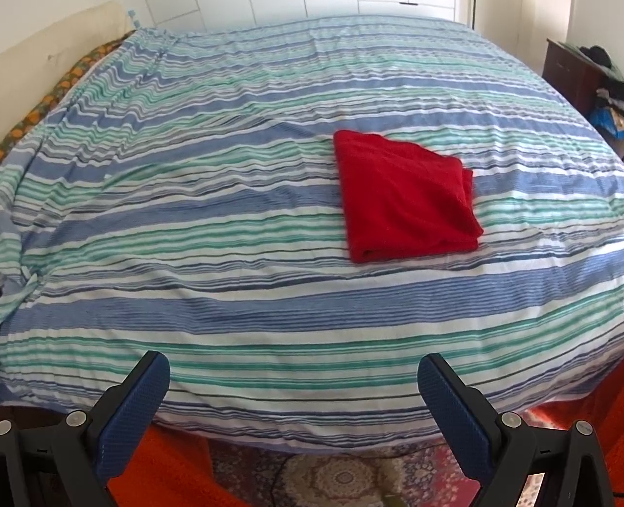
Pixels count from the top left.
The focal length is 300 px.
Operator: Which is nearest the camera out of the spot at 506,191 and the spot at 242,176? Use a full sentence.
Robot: Of the spot at 242,176 and the spot at 506,191, the one nearer the lens is the spot at 506,191.
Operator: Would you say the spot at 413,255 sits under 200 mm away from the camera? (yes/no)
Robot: no
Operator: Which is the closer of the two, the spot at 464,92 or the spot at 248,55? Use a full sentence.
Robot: The nearer to the camera, of the spot at 464,92 and the spot at 248,55, is the spot at 464,92.
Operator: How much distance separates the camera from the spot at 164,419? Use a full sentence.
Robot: Relative to the camera, the spot at 164,419 sits at a depth of 290 mm.
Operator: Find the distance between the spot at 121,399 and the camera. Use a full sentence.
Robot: The z-distance from the camera to the spot at 121,399 is 72 mm.
